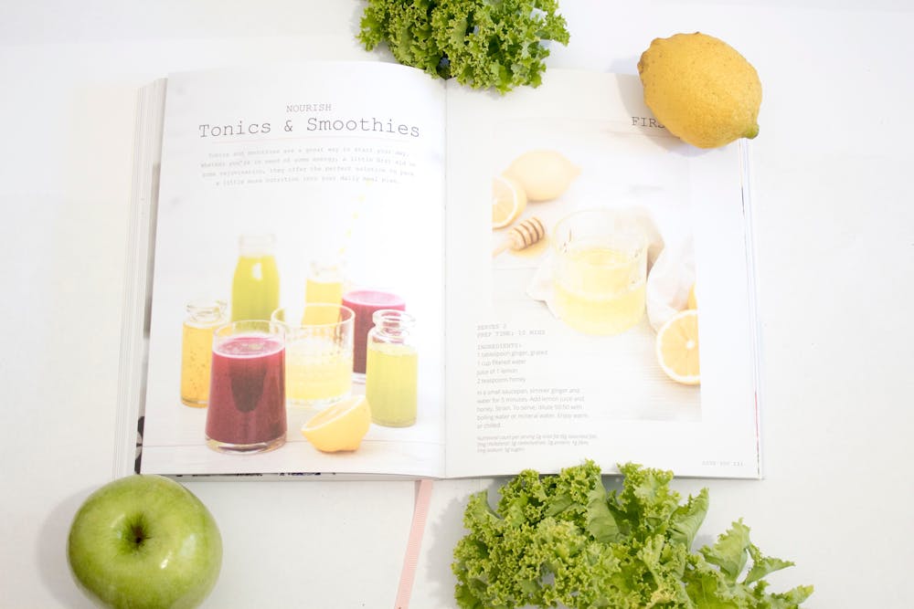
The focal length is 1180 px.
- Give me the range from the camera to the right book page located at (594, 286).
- Around 68.6 cm.
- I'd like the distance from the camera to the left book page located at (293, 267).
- Around 68.3 cm.
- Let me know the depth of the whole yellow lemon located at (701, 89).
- Around 65.8 cm.
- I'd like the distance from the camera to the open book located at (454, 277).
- Around 68.9 cm.
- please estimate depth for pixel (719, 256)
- Around 69.6 cm.
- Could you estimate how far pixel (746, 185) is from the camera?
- Around 70.7 cm.
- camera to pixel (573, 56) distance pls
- Around 72.4 cm.
